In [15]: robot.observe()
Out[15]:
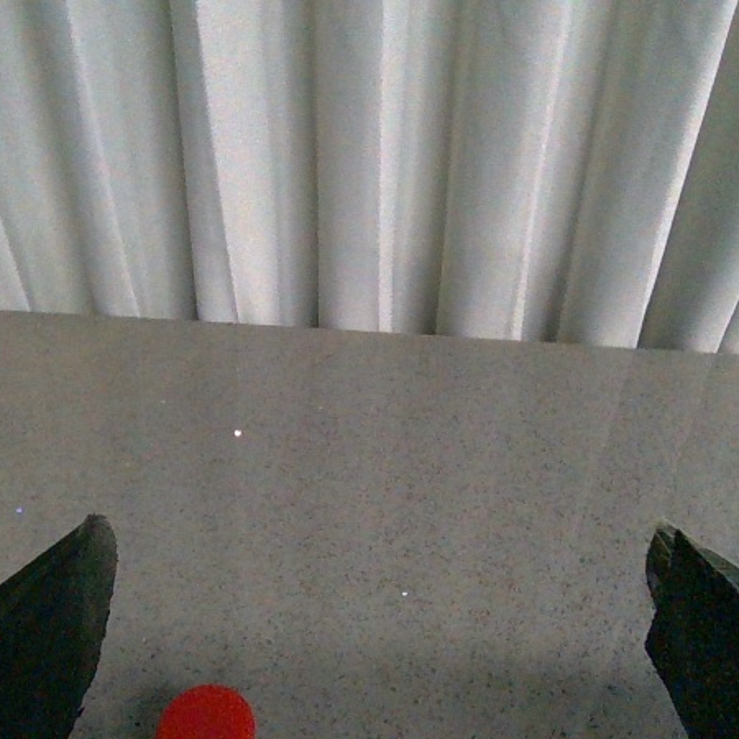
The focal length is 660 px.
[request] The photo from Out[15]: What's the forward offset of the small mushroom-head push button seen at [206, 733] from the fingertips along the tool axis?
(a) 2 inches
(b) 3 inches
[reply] b
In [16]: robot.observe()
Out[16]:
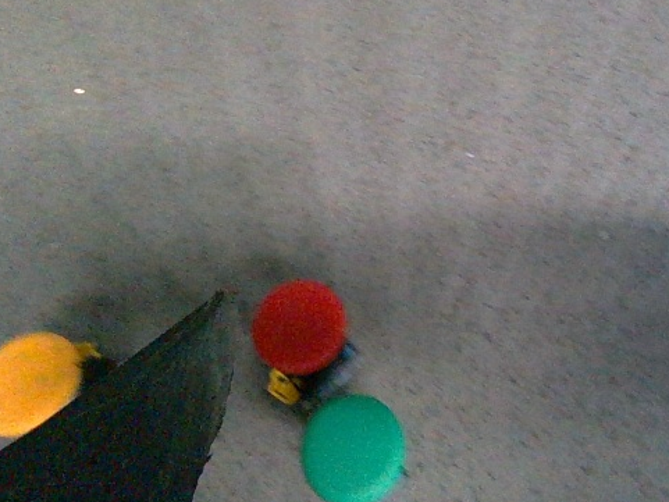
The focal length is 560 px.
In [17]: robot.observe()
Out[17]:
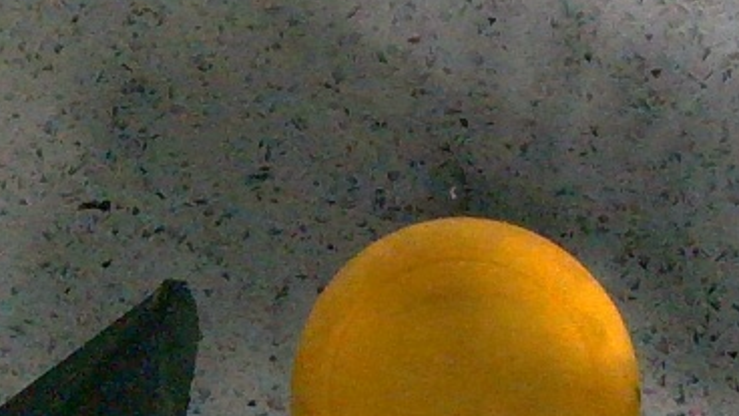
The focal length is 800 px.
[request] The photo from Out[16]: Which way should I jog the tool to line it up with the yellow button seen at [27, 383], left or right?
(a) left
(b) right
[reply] a
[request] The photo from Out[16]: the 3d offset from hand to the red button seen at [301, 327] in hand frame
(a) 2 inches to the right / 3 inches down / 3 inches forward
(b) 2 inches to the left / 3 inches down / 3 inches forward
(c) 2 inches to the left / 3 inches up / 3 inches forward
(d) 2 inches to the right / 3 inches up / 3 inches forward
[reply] b
